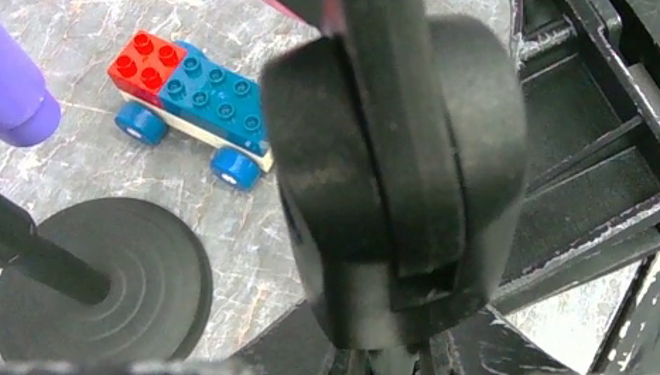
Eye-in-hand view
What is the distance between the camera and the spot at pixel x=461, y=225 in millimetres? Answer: 60
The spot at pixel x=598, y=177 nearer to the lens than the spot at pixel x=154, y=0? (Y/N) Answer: Y
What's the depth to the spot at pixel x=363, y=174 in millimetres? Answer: 58
